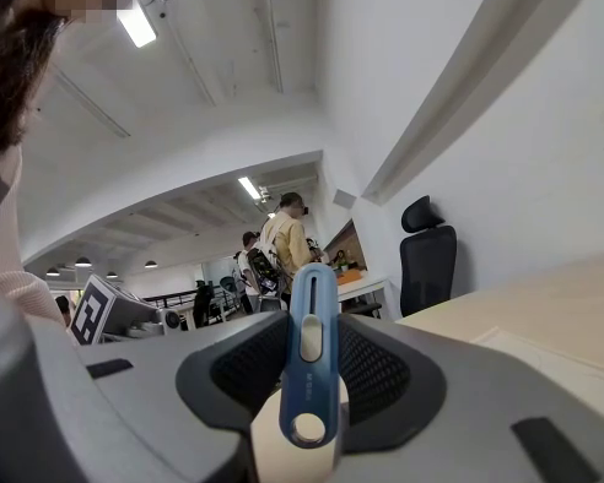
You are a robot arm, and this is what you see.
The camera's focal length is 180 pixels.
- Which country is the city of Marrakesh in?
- Morocco
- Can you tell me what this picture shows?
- A gripper holds a small blue tool with a pale slider in a white-walled workspace, with people, desks and a black office chair in the background.
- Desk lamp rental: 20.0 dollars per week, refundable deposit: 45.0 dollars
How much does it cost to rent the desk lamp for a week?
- Renting the desk lamp costs 20.0 dollars per week.
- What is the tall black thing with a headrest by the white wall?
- An office chair
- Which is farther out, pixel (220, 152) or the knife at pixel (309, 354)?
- Pixel (220, 152)
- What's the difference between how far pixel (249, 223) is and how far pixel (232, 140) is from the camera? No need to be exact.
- Approx. 3.6 meters
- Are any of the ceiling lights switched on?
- Yes, they are.
